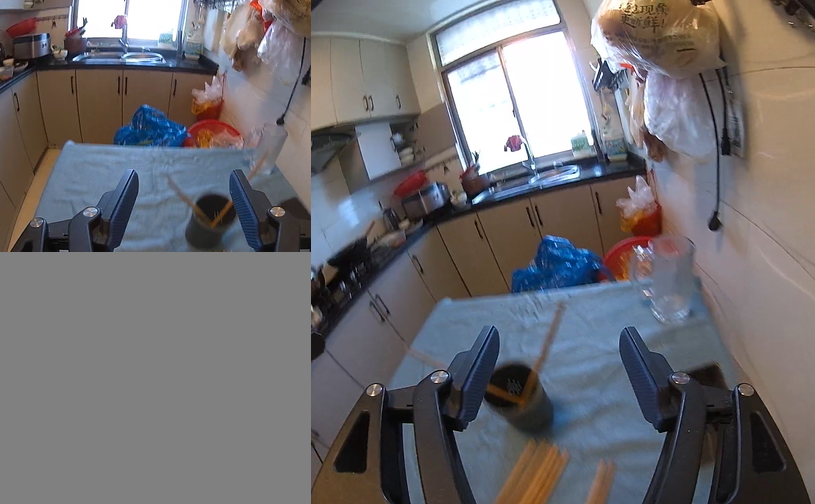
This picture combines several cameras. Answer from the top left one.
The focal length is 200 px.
Along the optical axis, the spot at pixel (x=212, y=139) is offset behind the spot at pixel (x=291, y=41) by 17.5 in.
Along the optical axis, the spot at pixel (x=131, y=15) is offset behind the dark round utensil holder located at (x=207, y=223) by 55.0 in.
Along the optical axis, the spot at pixel (x=129, y=115) is offset behind the spot at pixel (x=251, y=75) by 23.7 in.
From where the picture was taken, the spot at pixel (x=287, y=197) is about 17.3 in away.
The vector from the spot at pixel (x=212, y=139) to the spot at pixel (x=129, y=115) has a length of 30.0 in.
The Euclidean distance from the spot at pixel (x=251, y=75) to the dark round utensil holder located at (x=207, y=223) measures 34.6 in.
The spot at pixel (x=88, y=193) has a depth from the camera of 17.2 in.
